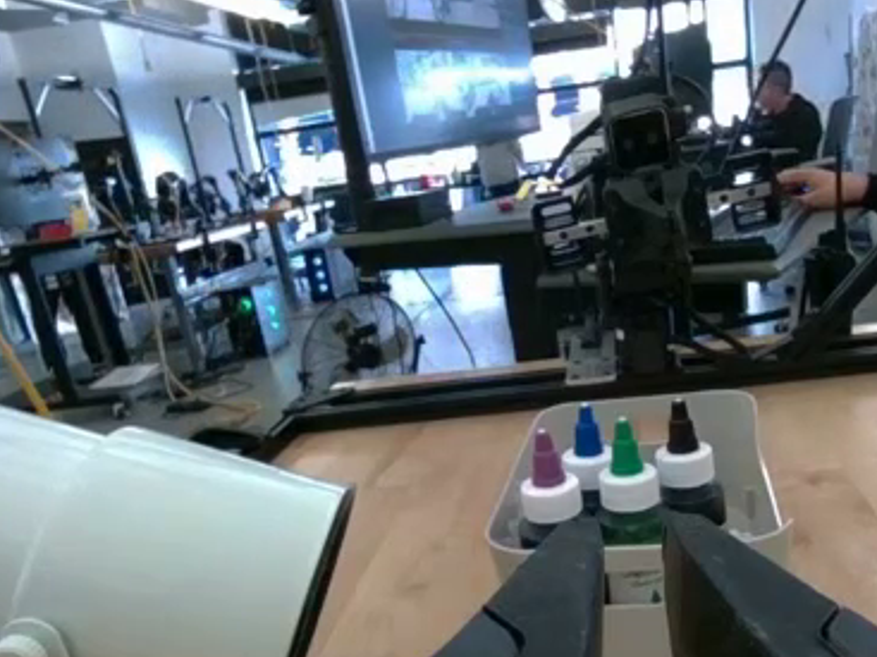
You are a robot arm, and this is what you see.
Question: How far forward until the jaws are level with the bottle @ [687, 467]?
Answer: 0.238 m from the fingertips.

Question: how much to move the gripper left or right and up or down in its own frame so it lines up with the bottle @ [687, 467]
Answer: Go 0.052 m right and 0.099 m down.

